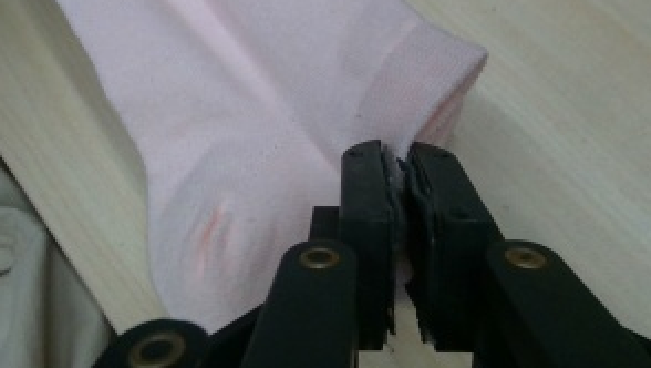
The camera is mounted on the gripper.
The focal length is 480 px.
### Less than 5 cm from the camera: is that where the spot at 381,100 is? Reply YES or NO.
NO

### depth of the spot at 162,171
11.6 cm

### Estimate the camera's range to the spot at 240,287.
9.5 cm

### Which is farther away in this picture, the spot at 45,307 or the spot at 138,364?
the spot at 45,307

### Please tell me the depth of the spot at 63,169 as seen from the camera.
17.0 cm

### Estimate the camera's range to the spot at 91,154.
17.0 cm

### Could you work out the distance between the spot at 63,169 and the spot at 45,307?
5.9 cm

